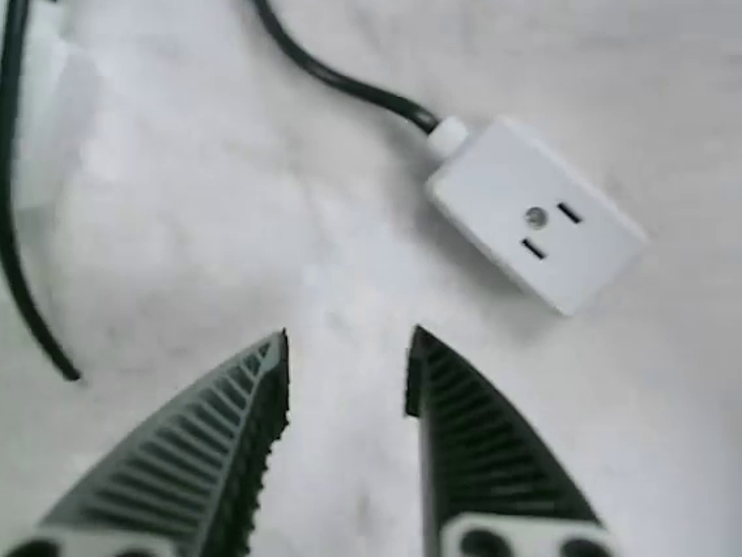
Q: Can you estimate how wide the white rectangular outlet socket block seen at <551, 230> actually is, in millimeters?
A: 30 millimeters
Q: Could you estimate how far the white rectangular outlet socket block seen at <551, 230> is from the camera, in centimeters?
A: 15.4 centimeters
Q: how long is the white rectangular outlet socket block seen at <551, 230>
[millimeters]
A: 53 millimeters
